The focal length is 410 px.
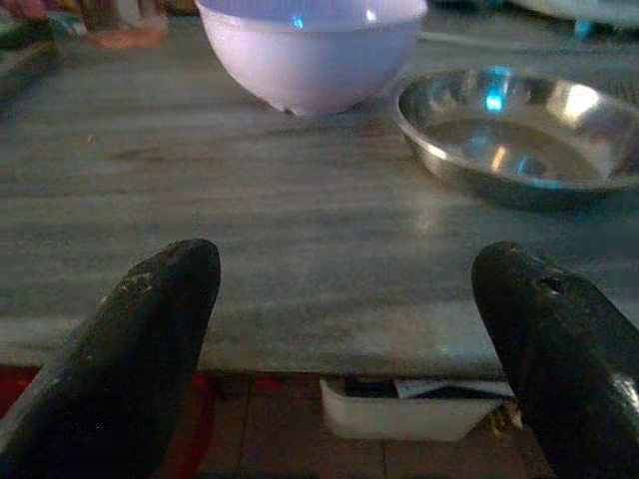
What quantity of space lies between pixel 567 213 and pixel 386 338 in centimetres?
11.5

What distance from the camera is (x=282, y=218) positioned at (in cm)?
18.5

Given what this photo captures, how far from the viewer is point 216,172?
212 millimetres

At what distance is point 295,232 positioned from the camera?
178mm

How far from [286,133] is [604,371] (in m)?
0.209

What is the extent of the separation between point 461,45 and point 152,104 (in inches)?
11.18

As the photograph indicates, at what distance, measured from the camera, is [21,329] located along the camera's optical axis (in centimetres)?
14.0

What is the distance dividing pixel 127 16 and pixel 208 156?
246mm

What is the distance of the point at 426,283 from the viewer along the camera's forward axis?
15.7 cm

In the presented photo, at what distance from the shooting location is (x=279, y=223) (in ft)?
0.600

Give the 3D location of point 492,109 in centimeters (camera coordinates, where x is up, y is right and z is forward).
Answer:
(8.1, 10.6, 25.2)

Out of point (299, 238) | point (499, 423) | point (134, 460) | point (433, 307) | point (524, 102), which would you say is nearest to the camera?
point (134, 460)

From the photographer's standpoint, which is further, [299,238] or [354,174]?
[354,174]

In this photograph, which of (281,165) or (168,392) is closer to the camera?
(168,392)

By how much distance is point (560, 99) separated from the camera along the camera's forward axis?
240mm

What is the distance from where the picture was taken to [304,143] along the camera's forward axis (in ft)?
0.762

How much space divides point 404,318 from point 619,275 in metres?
0.093

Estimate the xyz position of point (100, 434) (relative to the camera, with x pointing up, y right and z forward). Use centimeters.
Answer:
(-2.7, -3.0, 5.5)

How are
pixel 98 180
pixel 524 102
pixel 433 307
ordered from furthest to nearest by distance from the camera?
pixel 524 102, pixel 98 180, pixel 433 307

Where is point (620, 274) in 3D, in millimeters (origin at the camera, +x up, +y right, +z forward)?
(-14, 120, 163)

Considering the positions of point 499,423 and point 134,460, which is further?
point 499,423

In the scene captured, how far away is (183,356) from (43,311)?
0.335ft

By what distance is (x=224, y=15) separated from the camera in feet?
0.714
